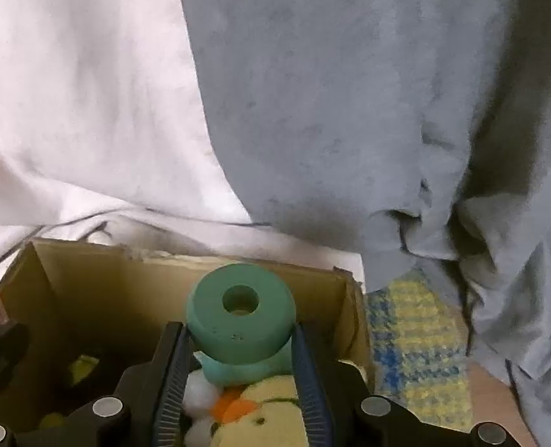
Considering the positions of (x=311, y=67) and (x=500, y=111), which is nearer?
(x=311, y=67)

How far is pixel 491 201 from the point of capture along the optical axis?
0.908ft

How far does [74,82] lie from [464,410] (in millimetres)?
439

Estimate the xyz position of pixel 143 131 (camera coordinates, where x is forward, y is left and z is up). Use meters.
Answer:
(0.328, 0.114, 0.081)

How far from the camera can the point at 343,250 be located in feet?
1.296

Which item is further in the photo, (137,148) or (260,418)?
(137,148)

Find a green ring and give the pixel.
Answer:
(240, 311)

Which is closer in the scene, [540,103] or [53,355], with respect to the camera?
[540,103]

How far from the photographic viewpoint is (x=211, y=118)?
0.342 meters

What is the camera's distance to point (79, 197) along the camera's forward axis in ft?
1.259

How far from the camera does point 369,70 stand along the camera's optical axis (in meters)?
0.226

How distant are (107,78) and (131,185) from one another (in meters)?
0.105

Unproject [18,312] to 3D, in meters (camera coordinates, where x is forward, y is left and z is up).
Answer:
(0.229, 0.177, -0.062)

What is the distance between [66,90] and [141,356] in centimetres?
22.6

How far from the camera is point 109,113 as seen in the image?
29.3cm

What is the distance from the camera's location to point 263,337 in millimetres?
114

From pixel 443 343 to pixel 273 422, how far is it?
0.922ft

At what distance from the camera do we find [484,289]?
36.1 centimetres
